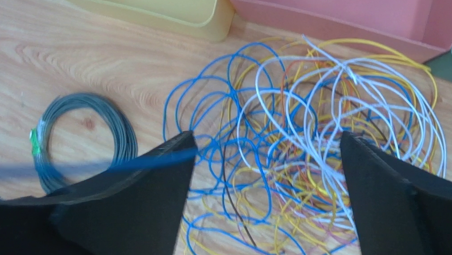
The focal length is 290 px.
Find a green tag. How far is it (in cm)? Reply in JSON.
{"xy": [33, 131], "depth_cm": 31.9}
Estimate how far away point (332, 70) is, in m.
0.284
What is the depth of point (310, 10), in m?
0.302
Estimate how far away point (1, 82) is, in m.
0.342
